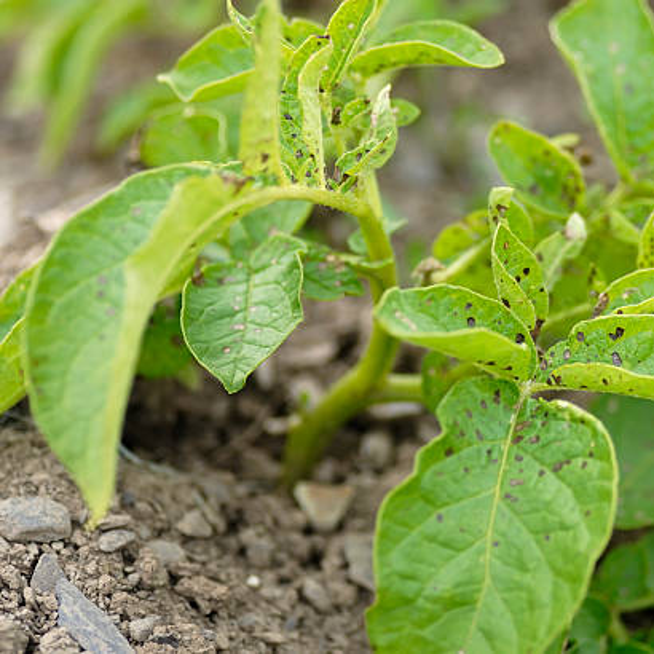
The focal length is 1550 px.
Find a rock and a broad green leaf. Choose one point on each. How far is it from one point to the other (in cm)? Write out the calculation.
Rock: at (324, 504), depth ≈ 41.9 cm
Broad green leaf: at (107, 310), depth ≈ 30.4 cm
Difference across the image ≈ 6.0 cm
Depth difference = 41.9 - 30.4 = 11.5 cm
Straight-line distance = √(difference across the image² + depth difference²) = √(6.0² + 11.5²) = 13.0 cm
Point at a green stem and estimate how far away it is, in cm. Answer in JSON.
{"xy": [364, 370], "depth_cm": 39.3}
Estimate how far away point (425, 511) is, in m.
0.334
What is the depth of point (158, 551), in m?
0.375
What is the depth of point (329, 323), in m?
0.487
